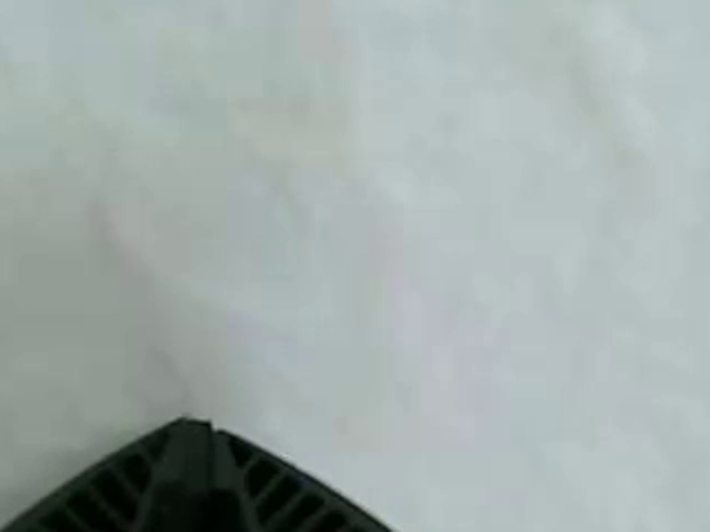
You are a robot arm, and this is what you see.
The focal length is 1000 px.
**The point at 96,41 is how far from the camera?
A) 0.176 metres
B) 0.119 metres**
B) 0.119 metres

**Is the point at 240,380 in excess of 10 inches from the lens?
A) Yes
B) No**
B) No

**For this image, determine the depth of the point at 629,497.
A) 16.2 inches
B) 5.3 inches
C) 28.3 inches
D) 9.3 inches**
B) 5.3 inches

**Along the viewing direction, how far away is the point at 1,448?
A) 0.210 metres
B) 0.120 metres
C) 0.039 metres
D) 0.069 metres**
B) 0.120 metres

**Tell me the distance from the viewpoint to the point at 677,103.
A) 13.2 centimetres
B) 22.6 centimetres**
A) 13.2 centimetres

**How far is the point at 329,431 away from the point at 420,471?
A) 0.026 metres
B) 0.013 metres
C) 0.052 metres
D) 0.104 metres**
B) 0.013 metres

